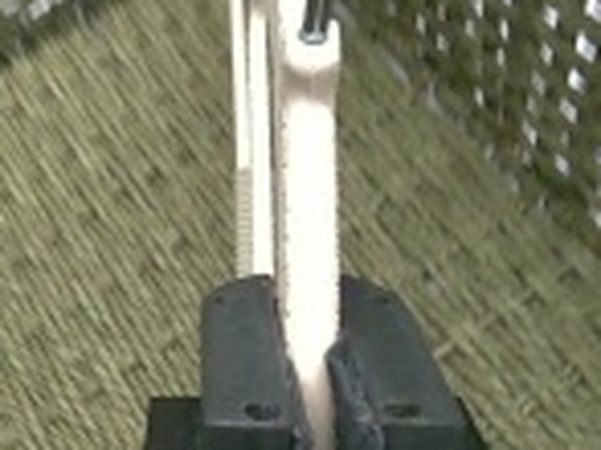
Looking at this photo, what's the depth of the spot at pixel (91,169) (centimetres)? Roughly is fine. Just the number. 28
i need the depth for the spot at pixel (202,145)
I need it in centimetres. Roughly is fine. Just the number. 28
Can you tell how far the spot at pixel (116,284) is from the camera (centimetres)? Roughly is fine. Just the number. 26
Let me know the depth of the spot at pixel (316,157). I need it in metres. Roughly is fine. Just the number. 0.09
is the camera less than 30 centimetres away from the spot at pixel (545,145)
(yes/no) yes
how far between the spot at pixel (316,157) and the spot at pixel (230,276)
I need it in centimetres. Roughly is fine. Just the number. 17
